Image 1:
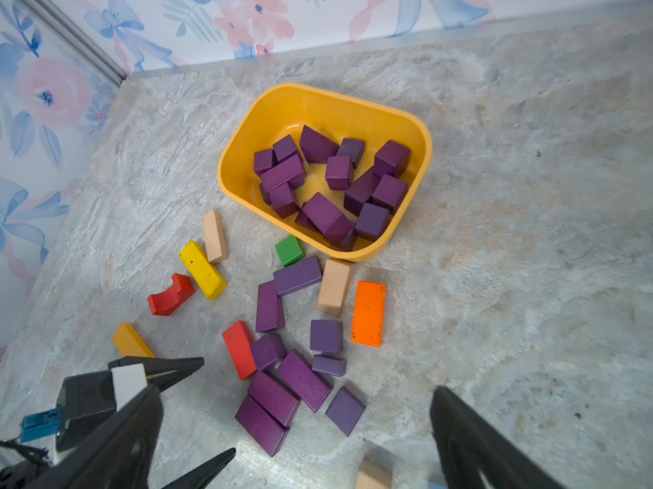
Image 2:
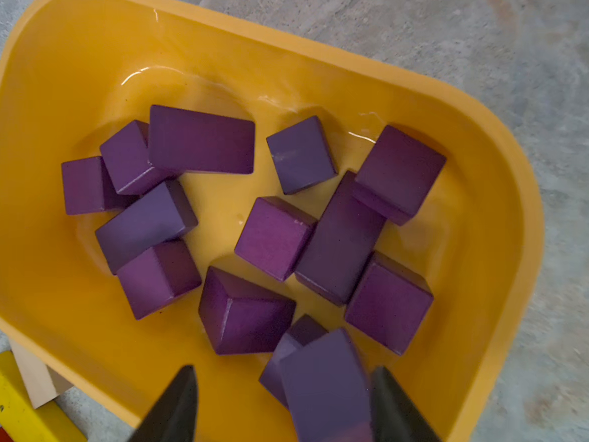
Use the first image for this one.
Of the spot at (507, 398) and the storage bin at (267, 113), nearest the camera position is the spot at (507, 398).
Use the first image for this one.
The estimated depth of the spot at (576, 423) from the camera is 9.3 inches.
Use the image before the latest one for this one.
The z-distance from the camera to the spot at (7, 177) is 19.4 inches.
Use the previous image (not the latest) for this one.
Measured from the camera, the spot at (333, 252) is 10.6 inches away.
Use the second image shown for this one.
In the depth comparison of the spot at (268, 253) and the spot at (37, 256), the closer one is the spot at (268, 253).
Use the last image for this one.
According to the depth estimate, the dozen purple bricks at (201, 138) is 6.3 inches from the camera.
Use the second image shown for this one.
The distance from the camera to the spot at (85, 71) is 6.7 inches.
